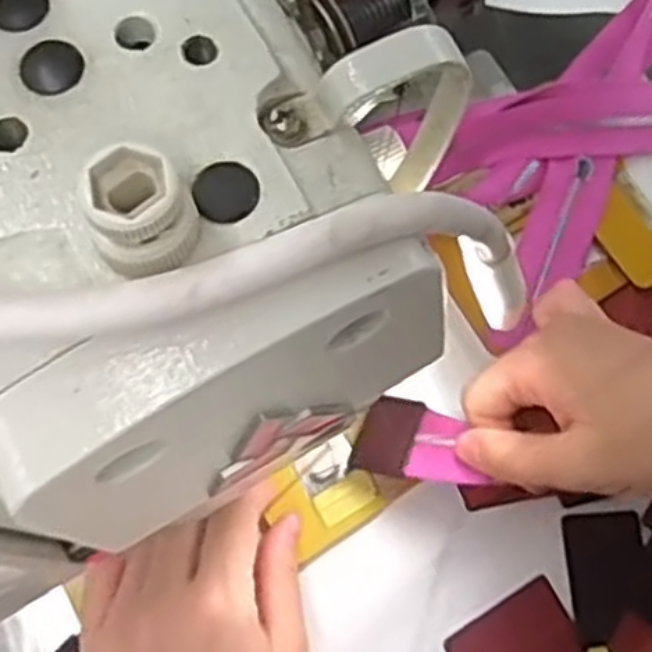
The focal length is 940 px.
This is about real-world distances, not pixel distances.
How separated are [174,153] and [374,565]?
0.268 m

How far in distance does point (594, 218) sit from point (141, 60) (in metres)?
0.311

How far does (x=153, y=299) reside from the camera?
16.6 cm

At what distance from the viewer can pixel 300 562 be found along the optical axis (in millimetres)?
407

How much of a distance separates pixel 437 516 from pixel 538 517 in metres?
0.045

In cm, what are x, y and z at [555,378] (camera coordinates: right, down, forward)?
(8.6, 1.9, 35.5)

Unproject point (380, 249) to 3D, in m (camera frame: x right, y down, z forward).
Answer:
(0.011, -0.015, 0.181)

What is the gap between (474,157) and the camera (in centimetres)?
45.0

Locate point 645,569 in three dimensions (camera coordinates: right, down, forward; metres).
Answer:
(0.138, 0.102, 0.417)

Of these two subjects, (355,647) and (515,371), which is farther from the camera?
(355,647)

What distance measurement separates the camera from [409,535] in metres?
0.415

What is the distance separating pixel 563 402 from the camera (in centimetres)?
35.4

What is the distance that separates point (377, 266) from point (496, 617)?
27.4 cm

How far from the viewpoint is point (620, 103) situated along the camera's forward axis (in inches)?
18.25

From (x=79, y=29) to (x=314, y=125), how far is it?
0.173 feet

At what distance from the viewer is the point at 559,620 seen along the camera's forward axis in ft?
1.357

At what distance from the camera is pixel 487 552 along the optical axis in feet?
1.368

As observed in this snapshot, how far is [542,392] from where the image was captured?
358 millimetres

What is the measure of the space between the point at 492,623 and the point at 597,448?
105 millimetres
